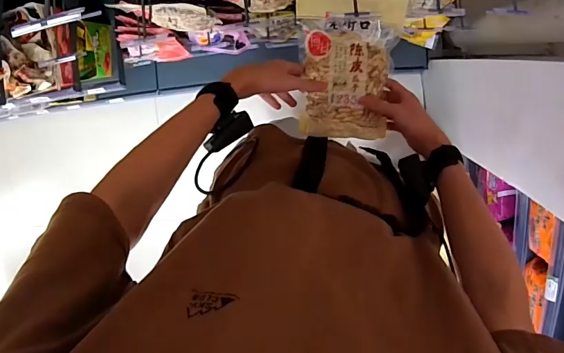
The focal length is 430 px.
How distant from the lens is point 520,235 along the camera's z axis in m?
1.099

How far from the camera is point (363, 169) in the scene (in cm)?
55.7

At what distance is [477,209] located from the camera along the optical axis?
0.490m

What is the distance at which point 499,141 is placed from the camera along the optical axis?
0.847m

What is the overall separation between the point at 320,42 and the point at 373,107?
135 millimetres

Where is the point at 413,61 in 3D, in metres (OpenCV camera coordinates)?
(0.410, -0.360, 1.264)

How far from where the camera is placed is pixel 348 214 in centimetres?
43.4

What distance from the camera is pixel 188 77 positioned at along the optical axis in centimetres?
134.0

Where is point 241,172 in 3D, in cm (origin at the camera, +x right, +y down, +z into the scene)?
(-5.2, -0.5, 54.2)

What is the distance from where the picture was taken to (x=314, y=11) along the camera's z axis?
644mm

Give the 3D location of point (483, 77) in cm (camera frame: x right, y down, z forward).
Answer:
(45.4, -22.5, 87.7)

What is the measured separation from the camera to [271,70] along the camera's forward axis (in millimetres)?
596

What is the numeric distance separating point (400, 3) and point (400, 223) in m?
0.344

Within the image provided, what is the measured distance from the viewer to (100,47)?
3.195 ft
